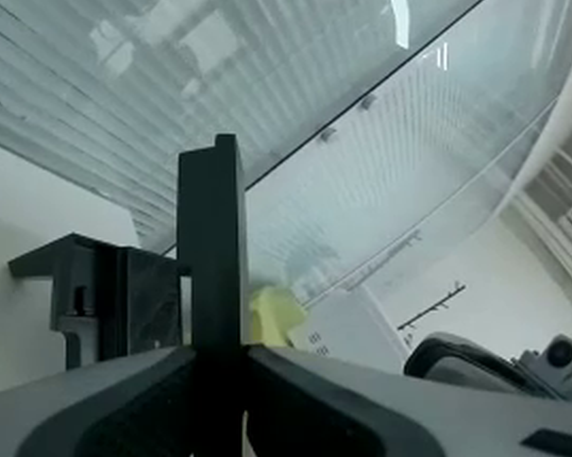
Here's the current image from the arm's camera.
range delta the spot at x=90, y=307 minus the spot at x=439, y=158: -0.80 m
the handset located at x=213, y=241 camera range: 0.11 m
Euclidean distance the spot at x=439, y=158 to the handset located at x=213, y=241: 1.05 m
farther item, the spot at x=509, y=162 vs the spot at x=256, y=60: the spot at x=509, y=162
